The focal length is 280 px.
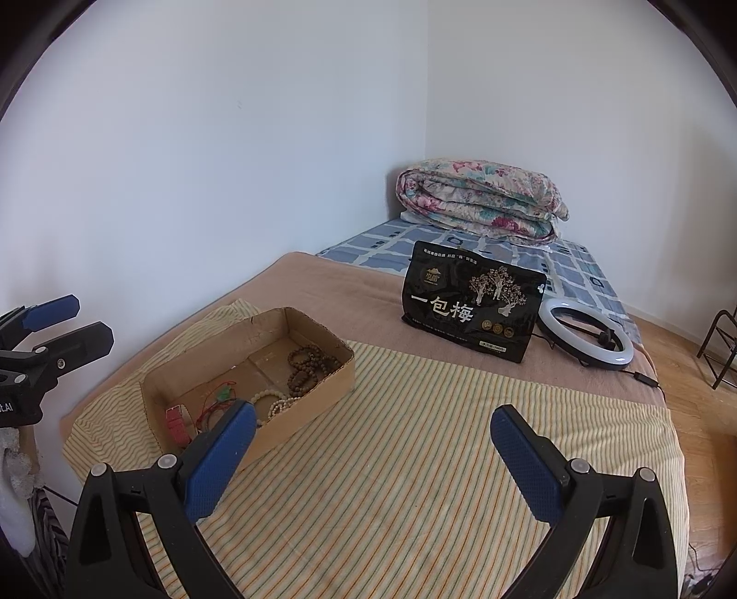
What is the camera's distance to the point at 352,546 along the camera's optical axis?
205 millimetres

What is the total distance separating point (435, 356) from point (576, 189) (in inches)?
58.11

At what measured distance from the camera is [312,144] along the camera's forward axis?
2.278 feet

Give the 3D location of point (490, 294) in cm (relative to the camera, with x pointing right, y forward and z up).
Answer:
(19.5, 43.3, 4.1)

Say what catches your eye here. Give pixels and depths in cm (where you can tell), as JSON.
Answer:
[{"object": "white beads", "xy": [275, 408]}, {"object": "cardboard box", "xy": [323, 392], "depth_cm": 31.9}]

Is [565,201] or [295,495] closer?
[295,495]

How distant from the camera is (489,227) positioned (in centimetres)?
108.6

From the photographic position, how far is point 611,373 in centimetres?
39.0

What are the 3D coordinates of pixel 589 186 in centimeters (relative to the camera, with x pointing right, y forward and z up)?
(121.6, 108.8, 73.9)

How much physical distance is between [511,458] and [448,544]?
20.7cm

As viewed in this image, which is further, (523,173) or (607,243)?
(607,243)

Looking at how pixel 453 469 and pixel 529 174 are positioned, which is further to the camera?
pixel 529 174

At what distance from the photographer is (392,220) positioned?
127.1 cm

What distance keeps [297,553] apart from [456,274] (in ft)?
1.479

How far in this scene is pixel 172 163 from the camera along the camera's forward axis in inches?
14.79

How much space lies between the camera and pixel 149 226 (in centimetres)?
38.8

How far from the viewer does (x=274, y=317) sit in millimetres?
432

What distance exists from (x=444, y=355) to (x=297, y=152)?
643 mm
